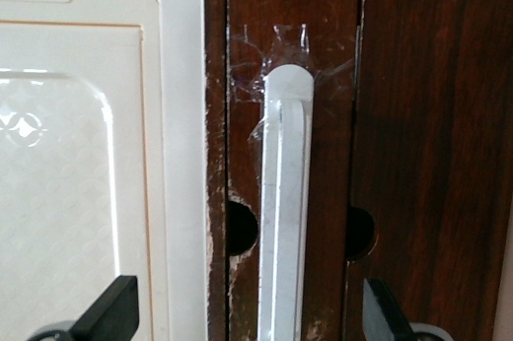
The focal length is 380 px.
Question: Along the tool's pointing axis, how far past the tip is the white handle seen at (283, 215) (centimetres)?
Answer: 5.8cm

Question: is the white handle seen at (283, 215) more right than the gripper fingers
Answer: yes

